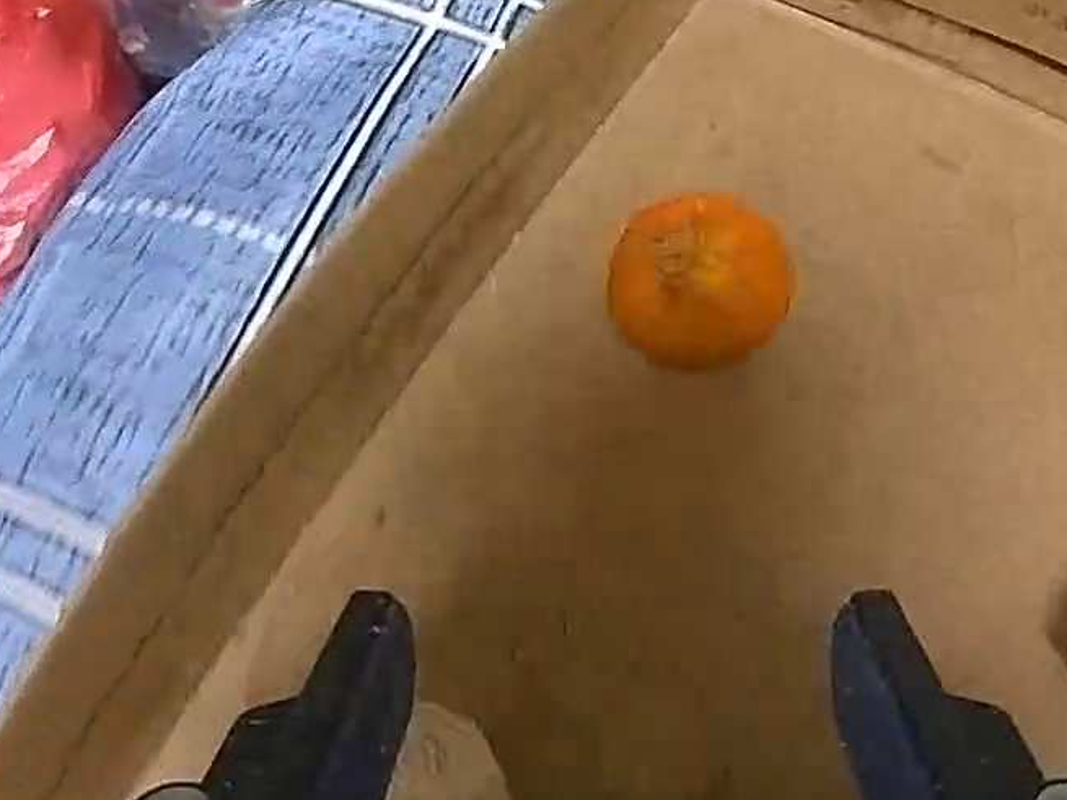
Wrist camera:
[request] With columns numbered from the left edge, is the column shift that would bring the orange fruit at (696, 294) to the centre positive or negative?
[reply] negative
[request] For someone being photographed and looking back at this camera, is the orange fruit at (696, 294) on their left or right?
[reply] left
